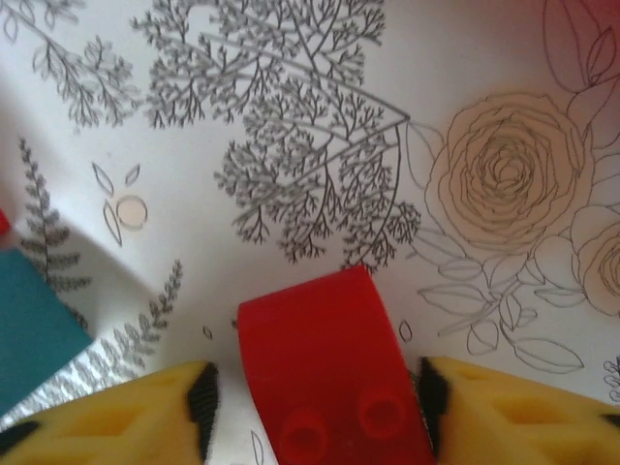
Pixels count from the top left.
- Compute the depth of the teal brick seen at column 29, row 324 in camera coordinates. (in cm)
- It's about 7.7 cm away.
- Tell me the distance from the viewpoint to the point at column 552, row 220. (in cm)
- Estimated at 9.4 cm.
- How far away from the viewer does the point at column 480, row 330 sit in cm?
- Its depth is about 9.7 cm.
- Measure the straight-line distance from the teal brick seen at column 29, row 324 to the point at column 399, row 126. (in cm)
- It comes to 9.0 cm.
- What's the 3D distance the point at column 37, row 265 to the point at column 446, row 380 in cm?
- About 9.6 cm.
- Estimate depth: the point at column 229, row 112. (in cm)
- The camera is 8.5 cm from the point at column 229, row 112.
